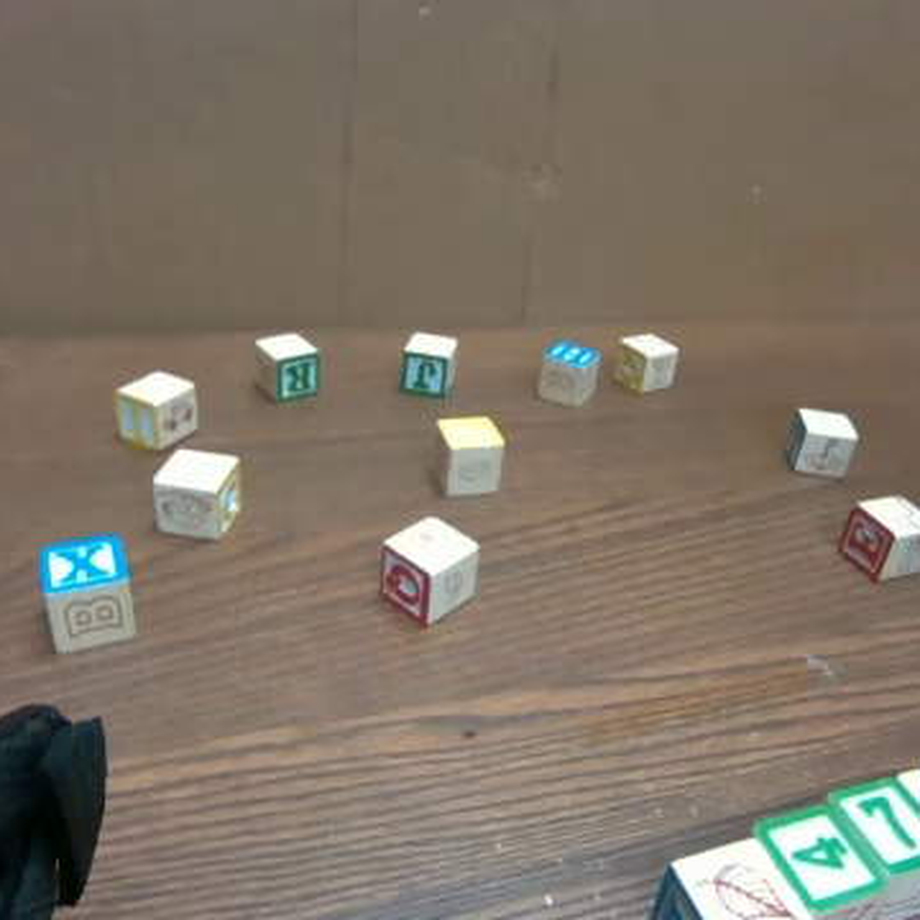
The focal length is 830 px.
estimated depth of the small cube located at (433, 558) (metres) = 0.350
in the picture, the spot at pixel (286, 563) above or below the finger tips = above
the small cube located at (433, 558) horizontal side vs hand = left
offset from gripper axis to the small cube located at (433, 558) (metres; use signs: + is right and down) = -0.021, 0.117
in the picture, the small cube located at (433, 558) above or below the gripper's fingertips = above
